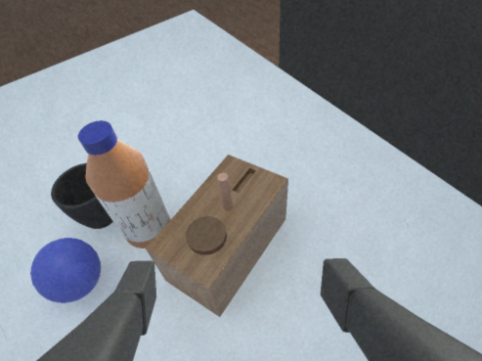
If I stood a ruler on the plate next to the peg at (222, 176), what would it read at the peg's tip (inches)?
1.7 in
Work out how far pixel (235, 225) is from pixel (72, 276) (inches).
6.4 in
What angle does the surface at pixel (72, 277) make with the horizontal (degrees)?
57 deg
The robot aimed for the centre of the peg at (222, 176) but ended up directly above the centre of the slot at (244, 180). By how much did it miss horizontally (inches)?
1.4 in
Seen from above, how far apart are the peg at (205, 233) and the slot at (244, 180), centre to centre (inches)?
2.9 in
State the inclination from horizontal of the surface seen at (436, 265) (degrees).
0 deg
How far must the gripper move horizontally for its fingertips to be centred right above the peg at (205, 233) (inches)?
4.4 in
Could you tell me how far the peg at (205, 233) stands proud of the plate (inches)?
0.3 in
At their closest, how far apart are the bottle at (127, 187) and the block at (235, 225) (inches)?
1.4 in
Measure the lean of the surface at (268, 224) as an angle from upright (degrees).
0 deg
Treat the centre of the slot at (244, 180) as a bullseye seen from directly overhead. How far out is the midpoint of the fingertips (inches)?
6.7 in
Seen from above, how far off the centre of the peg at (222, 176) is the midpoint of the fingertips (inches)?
5.5 in
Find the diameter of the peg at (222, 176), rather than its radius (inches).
0.4 in
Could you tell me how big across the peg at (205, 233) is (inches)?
1.4 in
